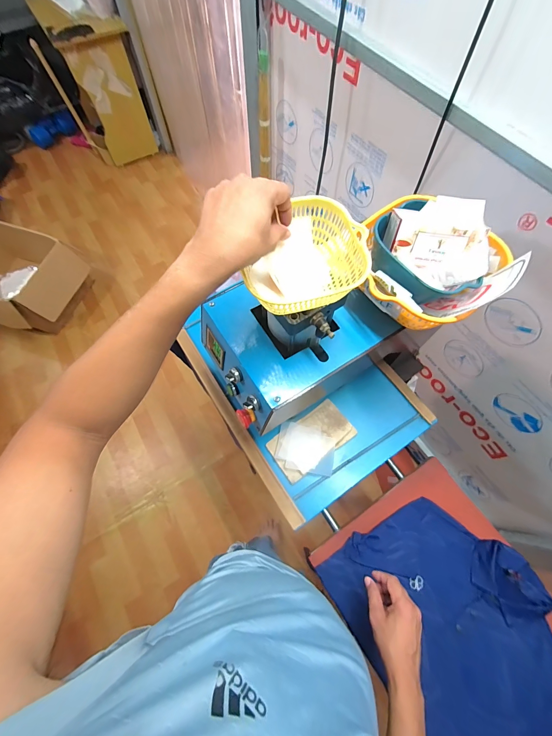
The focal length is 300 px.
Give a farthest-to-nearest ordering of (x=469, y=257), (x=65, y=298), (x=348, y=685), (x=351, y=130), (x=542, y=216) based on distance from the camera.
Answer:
(x=65, y=298) → (x=351, y=130) → (x=542, y=216) → (x=469, y=257) → (x=348, y=685)

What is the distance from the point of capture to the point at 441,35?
558 millimetres

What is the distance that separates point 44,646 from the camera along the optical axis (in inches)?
7.28

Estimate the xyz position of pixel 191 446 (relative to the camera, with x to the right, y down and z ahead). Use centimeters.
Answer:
(-43.0, 40.3, 151.5)

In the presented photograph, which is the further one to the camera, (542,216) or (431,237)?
(542,216)

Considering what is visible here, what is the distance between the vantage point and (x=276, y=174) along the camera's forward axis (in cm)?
126.5

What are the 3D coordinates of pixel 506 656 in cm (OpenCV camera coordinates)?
(45.3, 56.7, 58.3)

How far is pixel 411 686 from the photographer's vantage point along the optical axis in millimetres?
428

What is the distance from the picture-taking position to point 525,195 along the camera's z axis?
1.900 ft

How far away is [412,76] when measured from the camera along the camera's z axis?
61.3cm

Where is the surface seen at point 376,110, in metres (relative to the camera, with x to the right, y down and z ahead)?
(0.255, -0.655, 0.755)

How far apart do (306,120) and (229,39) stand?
0.476 m

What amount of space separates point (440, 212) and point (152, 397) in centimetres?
153.1

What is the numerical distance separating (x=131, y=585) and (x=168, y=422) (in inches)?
28.31

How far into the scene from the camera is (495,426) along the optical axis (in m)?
0.930

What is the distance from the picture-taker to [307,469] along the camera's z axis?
0.620 meters

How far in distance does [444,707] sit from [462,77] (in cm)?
118.0

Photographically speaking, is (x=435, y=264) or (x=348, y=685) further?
(x=435, y=264)

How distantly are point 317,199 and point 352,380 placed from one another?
0.419m

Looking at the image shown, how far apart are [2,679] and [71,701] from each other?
3.9cm

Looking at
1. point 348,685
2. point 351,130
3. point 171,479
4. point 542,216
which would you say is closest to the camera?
point 348,685

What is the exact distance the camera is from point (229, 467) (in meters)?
1.456

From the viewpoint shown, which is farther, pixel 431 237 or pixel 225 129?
pixel 225 129
